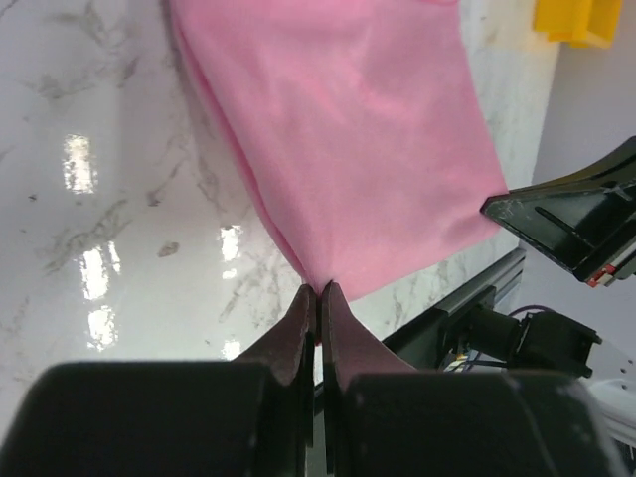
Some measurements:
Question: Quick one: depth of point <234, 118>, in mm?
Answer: Roughly 175 mm.

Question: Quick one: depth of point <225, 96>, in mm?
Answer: Roughly 173 mm.

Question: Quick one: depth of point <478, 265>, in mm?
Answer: Roughly 567 mm.

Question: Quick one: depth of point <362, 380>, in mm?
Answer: Roughly 34 mm.

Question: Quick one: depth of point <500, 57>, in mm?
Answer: Roughly 443 mm.

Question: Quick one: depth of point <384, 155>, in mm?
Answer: Roughly 250 mm.

